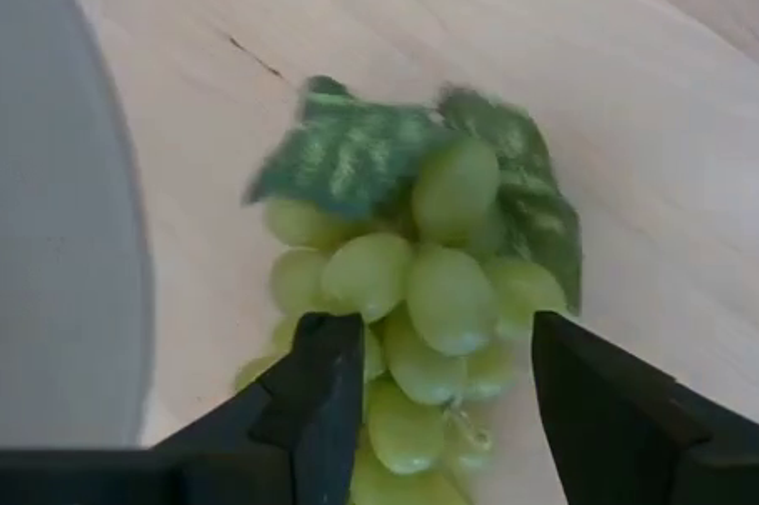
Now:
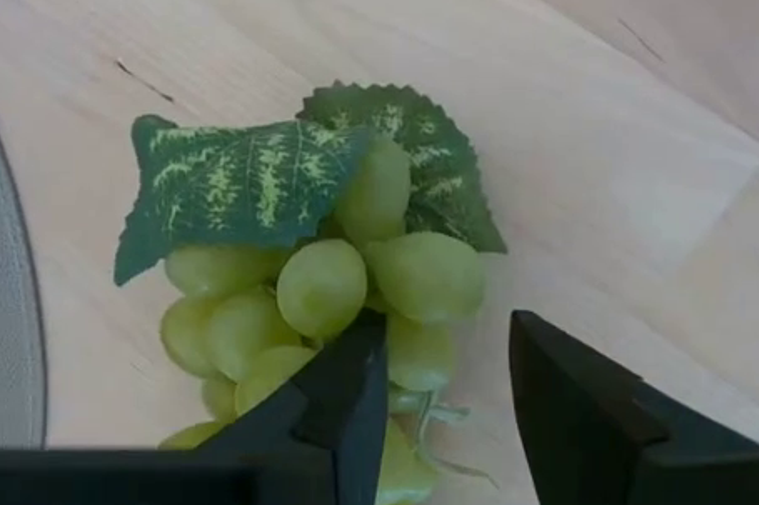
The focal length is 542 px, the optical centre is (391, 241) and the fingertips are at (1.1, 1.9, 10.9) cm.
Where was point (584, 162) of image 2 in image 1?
[679, 147]
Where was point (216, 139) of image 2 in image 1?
[342, 110]
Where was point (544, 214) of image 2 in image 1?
[632, 193]
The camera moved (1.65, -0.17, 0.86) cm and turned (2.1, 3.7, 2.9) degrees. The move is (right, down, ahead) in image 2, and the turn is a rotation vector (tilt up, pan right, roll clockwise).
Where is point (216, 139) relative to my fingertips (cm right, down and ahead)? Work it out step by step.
Match in image 1: (342, 110)
Lens distortion: small
With the camera's turn undone = (342, 110) rotated by (-2.1, -3.7, -2.9) degrees = (301, 133)
Shift in x = 301 - 216 = 85 px
Pixels from centre = 301 - 391 = -90 px
Depth = (focal length * move right - pixels from centre * move ahead) / shift = (542 * 1.65 - (-90) * 0.86) / 85 = (894.3 - (-77.4)) / 85 = 971.7 / 85 = 11.4 cm
Right of the camera = (x - centre x) * depth / focal length = (216 - 391) * 11.4 / 542 = -3.7 cm
Down from the camera = (y - centre y) * depth / focal length = (139 - 241) * 11.4 / 542 = -2.1 cm
Offset = (right, down, depth) - fingertips = (-3.7, -2.1, 11.4) - (1.1, 1.9, 10.9) = (-4.8, -4.0, 0.5) cm
Between the fingers? no
